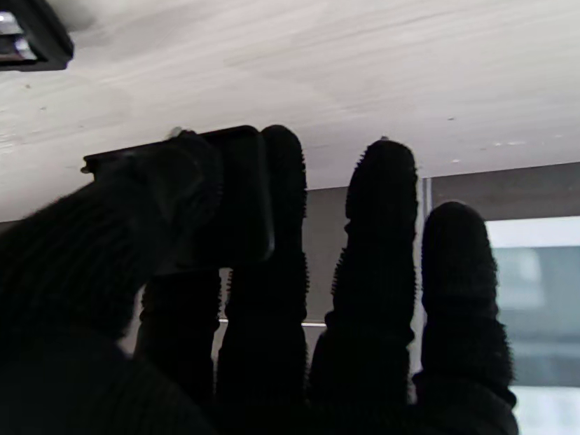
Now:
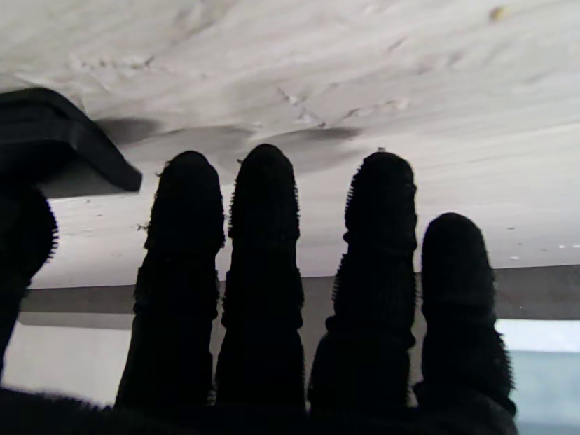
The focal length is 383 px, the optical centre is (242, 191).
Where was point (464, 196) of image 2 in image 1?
[405, 75]
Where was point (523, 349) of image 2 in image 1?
hidden
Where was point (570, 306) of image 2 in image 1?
[504, 207]
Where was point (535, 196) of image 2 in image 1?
[471, 74]
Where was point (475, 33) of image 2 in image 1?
out of view
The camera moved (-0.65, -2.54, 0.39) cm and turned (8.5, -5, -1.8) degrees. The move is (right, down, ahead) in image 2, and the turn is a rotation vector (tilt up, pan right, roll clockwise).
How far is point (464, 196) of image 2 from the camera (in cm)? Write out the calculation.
Same point in image 1: (405, 75)
Lens distortion: small
Without the rotation = (405, 75) rotated by (-8.5, 5, 1.8) degrees = (443, 137)
Disparity in y = 137 - 196 = -59 px
Pixels from centre = 137 - 191 = -54 px
Depth = (focal length · move down - pixels from centre · move ahead) / disparity = (383 · (-2.54) - (-54) · 0.39) / (-59) = (-972.82 - (-21.06)) / (-59) = -951.76 / (-59) = 16.1 cm
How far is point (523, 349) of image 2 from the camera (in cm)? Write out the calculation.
Same point in image 1: hidden, so can't triangulate
Estimated depth ≈ 34.6 cm
